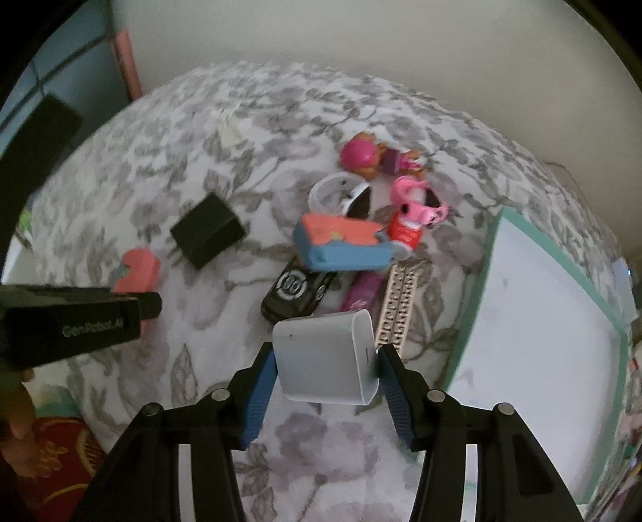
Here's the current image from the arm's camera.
**How far is the white charger cube at column 326, row 355 to the black charger at column 210, row 227, in meters? No need to be exact.**
0.13

**Does the white charger cube fit in 0.018 m of space side to side?**
no

**Figure out whether the black charger or the white charger cube is nearer the camera.**
white charger cube

